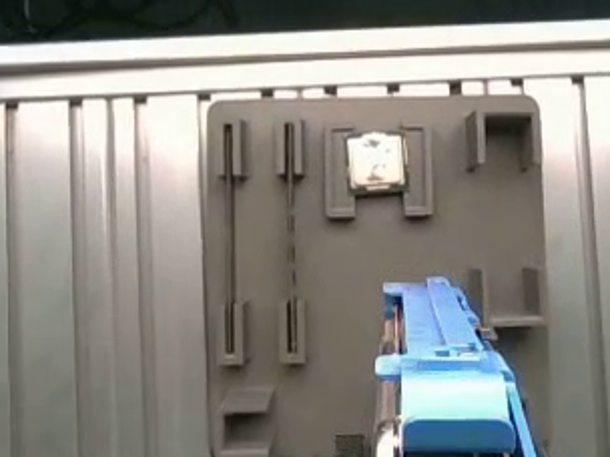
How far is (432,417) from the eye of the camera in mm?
119

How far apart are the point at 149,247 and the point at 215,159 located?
0.074 metres

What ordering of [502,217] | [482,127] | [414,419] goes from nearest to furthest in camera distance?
[414,419] < [482,127] < [502,217]

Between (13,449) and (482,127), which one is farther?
(13,449)

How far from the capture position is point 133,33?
1.370 m

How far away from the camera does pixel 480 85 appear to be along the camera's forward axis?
0.494 metres

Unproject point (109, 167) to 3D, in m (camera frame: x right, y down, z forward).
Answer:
(-0.121, -0.039, 0.509)

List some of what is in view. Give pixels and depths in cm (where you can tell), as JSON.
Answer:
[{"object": "disk", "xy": [436, 349]}, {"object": "grey fixture plate", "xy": [295, 281], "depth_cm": 49.0}]

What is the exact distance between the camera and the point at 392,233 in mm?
487

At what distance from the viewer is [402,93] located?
49.8cm

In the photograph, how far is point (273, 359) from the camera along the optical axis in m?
0.490

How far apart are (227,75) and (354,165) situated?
0.102 meters

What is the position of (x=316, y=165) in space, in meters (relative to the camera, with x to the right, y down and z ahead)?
(0.007, -0.039, 0.488)

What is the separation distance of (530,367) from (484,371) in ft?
1.222

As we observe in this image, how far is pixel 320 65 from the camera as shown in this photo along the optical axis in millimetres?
503

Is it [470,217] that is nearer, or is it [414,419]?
[414,419]

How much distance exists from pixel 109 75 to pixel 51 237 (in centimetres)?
10.7

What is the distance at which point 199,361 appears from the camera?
50.2 centimetres
